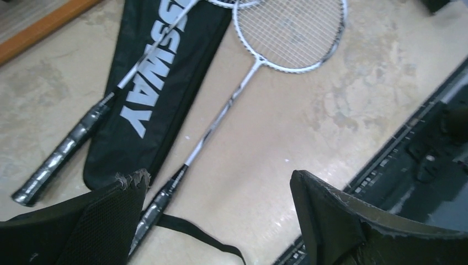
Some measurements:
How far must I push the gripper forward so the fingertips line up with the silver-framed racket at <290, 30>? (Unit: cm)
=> 35.5 centimeters.
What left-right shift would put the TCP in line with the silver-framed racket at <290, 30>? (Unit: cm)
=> Right: 10.5 centimeters.
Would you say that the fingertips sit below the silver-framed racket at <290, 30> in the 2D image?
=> Yes.
